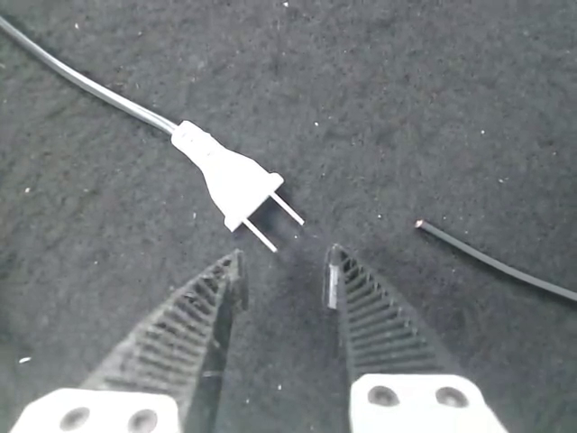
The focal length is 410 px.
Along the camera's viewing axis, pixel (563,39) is 15 centimeters out.
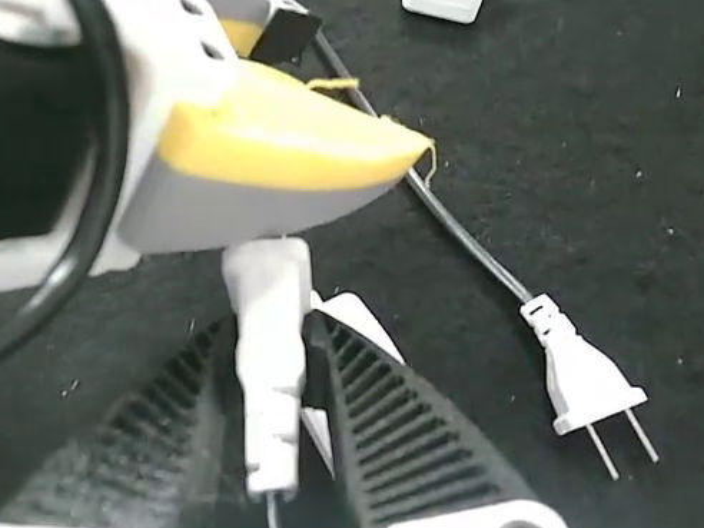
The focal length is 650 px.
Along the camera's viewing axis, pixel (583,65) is 25 centimeters out.
